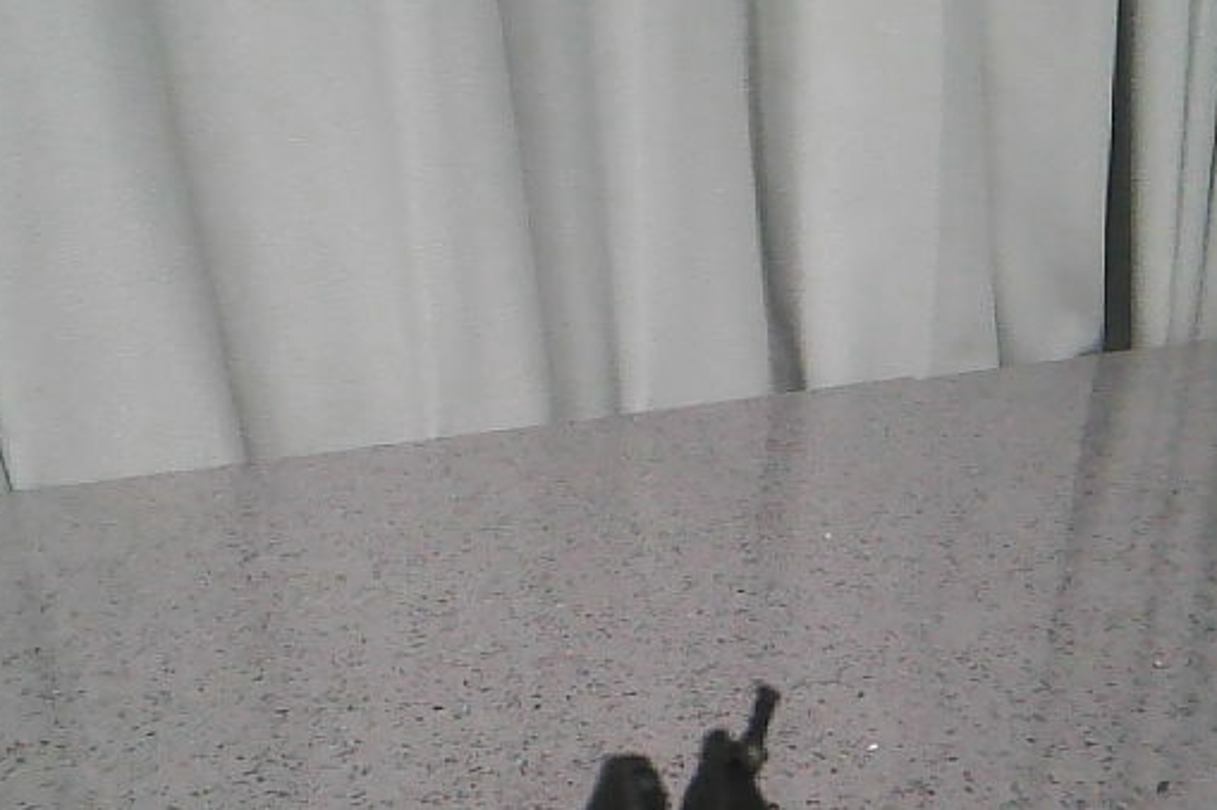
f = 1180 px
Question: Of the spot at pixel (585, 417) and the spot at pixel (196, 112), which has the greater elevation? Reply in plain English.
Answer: It's the spot at pixel (196, 112).

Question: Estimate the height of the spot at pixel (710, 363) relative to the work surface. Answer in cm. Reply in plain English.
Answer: It's 2.4 centimetres up.

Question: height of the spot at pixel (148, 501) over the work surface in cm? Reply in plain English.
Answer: It's 0.0 centimetres up.

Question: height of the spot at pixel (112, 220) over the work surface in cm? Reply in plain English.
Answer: It's 12.2 centimetres up.

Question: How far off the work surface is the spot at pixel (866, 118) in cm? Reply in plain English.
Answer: It's 14.9 centimetres up.

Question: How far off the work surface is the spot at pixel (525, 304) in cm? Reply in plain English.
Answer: It's 6.8 centimetres up.

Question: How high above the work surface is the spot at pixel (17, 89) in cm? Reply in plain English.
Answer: It's 17.7 centimetres up.

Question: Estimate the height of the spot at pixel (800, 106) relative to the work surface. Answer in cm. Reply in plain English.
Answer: It's 15.6 centimetres up.

